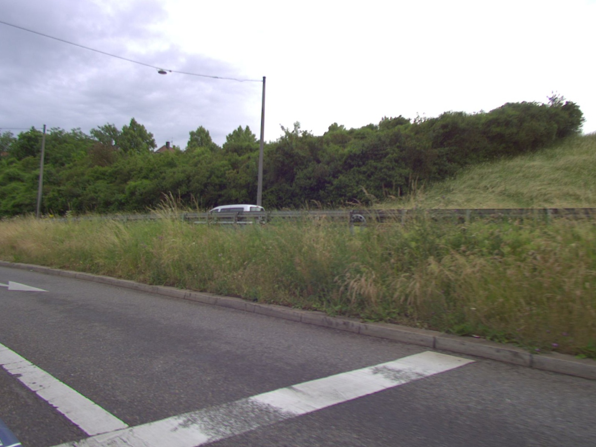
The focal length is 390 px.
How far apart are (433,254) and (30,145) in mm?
87950

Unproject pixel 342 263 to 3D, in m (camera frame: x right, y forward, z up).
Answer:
(0.72, 6.34, -0.64)

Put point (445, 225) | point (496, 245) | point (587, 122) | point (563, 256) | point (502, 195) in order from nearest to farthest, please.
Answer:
point (563, 256)
point (496, 245)
point (445, 225)
point (502, 195)
point (587, 122)

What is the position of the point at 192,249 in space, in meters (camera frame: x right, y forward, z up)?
(-2.59, 9.40, -0.61)

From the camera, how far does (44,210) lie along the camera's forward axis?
149ft

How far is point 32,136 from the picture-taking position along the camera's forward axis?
75.4 meters

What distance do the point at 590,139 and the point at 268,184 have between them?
23.7 metres

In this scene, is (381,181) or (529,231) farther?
(381,181)

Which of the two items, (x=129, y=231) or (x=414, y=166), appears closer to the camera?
(x=129, y=231)

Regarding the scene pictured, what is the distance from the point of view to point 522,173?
25338 millimetres

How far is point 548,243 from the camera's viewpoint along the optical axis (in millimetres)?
5675

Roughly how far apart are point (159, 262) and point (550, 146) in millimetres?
30847

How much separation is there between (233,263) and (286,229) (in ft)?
4.34

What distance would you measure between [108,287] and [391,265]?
6889 mm

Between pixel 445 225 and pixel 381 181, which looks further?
pixel 381 181

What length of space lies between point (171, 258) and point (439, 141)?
24205mm

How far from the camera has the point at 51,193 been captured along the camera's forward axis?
45.4 m

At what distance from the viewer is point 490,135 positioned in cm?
3048

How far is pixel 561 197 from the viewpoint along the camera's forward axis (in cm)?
1958

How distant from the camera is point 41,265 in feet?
42.4

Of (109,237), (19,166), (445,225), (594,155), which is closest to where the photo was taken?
(445,225)

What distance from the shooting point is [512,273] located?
17.4ft

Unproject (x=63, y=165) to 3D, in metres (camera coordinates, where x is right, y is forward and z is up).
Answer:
(-35.97, 58.31, 8.67)
